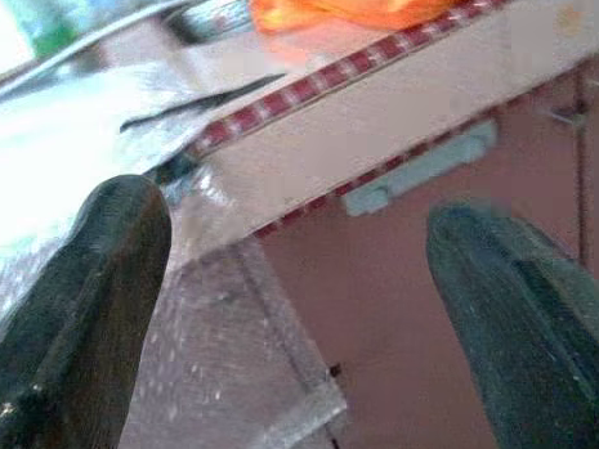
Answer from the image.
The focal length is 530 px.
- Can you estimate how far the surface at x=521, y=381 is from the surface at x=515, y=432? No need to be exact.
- about 8 mm
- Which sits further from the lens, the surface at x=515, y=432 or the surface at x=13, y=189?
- the surface at x=13, y=189
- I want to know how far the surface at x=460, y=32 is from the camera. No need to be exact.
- about 321 mm
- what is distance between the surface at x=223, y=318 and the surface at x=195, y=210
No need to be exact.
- about 92 mm
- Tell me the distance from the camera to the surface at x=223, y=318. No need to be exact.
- about 369 mm
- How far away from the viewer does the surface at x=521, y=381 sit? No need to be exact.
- about 74 mm
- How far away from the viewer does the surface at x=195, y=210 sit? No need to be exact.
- about 317 mm
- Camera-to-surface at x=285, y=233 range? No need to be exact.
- about 413 mm
